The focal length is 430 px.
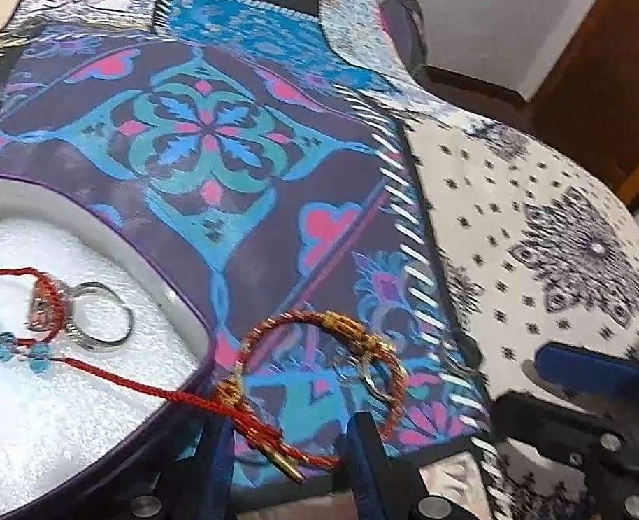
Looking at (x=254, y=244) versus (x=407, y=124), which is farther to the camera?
(x=407, y=124)

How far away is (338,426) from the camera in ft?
0.441

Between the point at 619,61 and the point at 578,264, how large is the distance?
187.9cm

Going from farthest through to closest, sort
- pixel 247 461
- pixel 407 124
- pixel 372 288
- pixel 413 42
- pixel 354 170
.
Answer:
pixel 413 42
pixel 407 124
pixel 354 170
pixel 372 288
pixel 247 461

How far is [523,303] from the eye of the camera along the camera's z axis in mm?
204

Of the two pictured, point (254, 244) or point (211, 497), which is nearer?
point (211, 497)

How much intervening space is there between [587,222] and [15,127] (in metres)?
0.303

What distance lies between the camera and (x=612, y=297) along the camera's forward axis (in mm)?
188

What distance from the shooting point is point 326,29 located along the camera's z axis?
0.549 meters

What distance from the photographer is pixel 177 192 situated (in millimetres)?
154

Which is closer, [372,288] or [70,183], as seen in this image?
[70,183]

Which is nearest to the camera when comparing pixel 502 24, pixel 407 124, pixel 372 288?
pixel 372 288

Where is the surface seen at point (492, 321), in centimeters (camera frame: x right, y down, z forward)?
(8.4, 2.8, 19.4)

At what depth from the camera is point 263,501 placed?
109 mm

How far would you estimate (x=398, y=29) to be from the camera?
132.2 centimetres

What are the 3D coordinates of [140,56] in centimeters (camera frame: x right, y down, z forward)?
(-8.5, -10.4, 18.3)

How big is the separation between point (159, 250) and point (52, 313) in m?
0.053

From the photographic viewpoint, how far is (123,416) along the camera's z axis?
0.088 meters

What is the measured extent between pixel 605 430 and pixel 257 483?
113 mm

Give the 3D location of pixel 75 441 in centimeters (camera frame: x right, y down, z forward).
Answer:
(-5.6, 4.0, 8.1)

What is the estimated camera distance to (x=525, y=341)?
0.190m

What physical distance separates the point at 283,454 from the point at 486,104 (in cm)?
210.1

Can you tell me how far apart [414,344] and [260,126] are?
115 mm
